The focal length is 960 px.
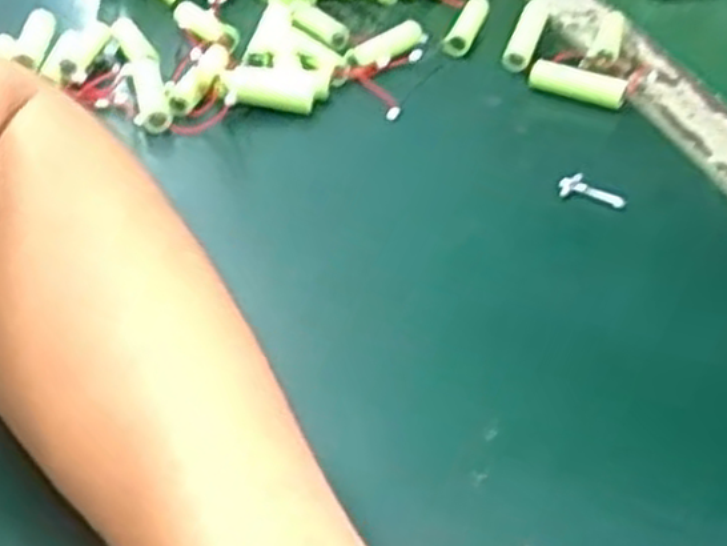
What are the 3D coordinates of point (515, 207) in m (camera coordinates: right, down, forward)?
(0.069, -0.030, 0.437)

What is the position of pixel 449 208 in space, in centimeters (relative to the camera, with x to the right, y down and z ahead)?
(3.9, -2.9, 43.8)

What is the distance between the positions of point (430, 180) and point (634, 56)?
0.18 metres

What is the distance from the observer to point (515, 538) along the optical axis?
0.30 meters

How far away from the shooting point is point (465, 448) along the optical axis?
325 mm

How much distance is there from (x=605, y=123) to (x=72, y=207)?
310mm

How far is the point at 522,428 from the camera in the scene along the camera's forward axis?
0.34m

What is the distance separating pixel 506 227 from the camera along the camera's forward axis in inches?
16.69

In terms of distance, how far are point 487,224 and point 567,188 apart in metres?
0.05

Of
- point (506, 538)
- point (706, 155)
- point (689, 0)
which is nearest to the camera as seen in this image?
point (506, 538)

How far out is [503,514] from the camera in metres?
0.30

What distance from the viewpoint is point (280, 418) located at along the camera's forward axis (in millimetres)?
270

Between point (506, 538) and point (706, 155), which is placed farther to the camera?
point (706, 155)

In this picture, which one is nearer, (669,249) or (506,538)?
(506,538)

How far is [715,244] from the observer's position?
421mm

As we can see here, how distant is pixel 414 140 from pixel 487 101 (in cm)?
5.2

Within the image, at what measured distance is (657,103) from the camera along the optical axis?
0.52 m

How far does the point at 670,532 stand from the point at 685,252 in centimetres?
15.0

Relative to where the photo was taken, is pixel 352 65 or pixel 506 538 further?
pixel 352 65

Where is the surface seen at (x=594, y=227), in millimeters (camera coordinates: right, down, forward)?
(103, -20, 428)

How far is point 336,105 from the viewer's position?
1.630 ft

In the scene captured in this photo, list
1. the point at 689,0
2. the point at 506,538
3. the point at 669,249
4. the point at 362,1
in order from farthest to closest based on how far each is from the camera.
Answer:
1. the point at 689,0
2. the point at 362,1
3. the point at 669,249
4. the point at 506,538
